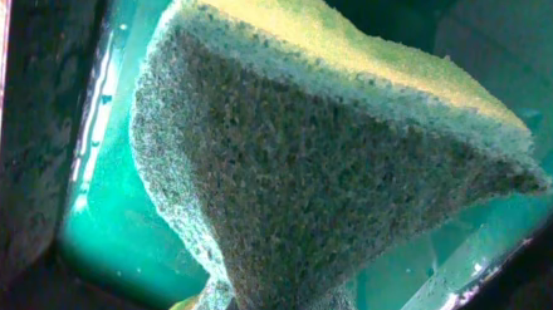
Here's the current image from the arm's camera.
Work out how far the green-and-yellow sponge near (328,186) is from the camera's viewpoint. Report lengths in centimetres. Tell me briefly. Answer: 6.6 cm from the camera.
how far is it the dark-green rectangular tray near (108,242) to the green-and-yellow sponge near (328,186)
Report lengths in centimetres. Tell me briefly. Answer: They're about 15.1 cm apart.
In this picture, how far from the camera is point (18,166)? Report lengths in centimetres. Tell me briefly. Answer: Roughly 13.1 cm from the viewpoint.
From where this photo was taken, how far away is the dark-green rectangular tray near (108,242)? Report lengths in centimetres. Tell me briefly. Answer: I'd say 18.5 cm.
Say which is nearer to the lens: point (529,96) or point (401,90). Tell me briefly. Answer: The nearer one is point (401,90).
Roughly how far is point (427,201) from point (18,166) in the actual scene? Report lengths in centimetres. Tell me briefly. Answer: They're about 12.7 cm apart.
